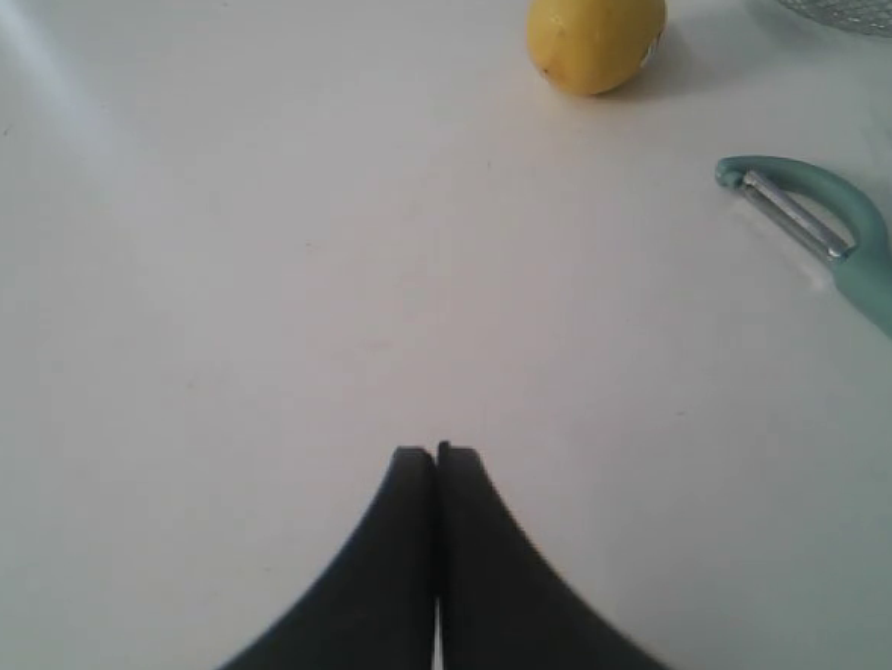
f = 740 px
**Question:** An instruction says 'move ___ from the teal-handled peeler near (873, 282) to reach the lemon near (597, 25)' in the camera's view. Which word would make it wrong, right or left?
**Answer:** right

**Question:** If the image were rotated 180 degrees, which side of the lemon near (597, 25) would the teal-handled peeler near (873, 282) be on, left or right?
**Answer:** left

